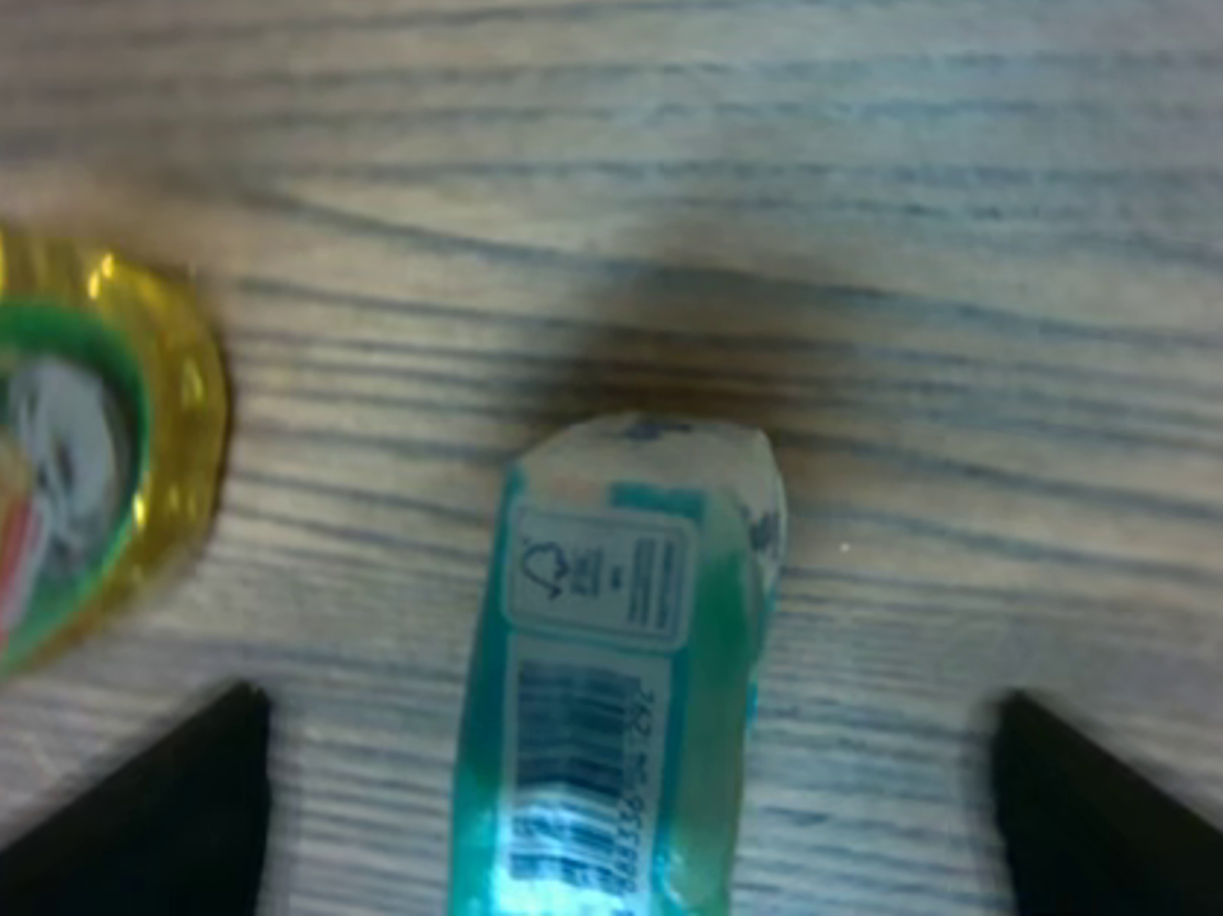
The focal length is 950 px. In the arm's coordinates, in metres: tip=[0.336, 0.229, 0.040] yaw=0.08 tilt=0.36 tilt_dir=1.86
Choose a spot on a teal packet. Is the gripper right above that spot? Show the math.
Teal packet: at (642, 525)
Where the gripper would land: (653, 733)
Offset right in the picture ≈ -0.001 m
Offset up in the picture ≈ 0.022 m
Picture right, in the arm's axes = (cos(yaw), sin(yaw)) = (cos(0.08), sin(0.08)) = (0.997, 0.080)
Picture up, in the arm's axes = (-sin(yaw), cos(yaw)) = (-0.080, 0.997)
Move = offset right * picture right + offset up * picture up = -0.001 * (0.997, 0.080) + 0.022 * (-0.080, 0.997) = (-0.003, 0.022) m
New position = tip + move = (0.336, 0.229) + (-0.003, 0.022) = (0.333, 0.251) m
Distance to move = sqrt((-0.003)^2 + 0.022^2) = 0.022 m
Lined up (within 0.02 m)? 0.022 >= 0.02, so no
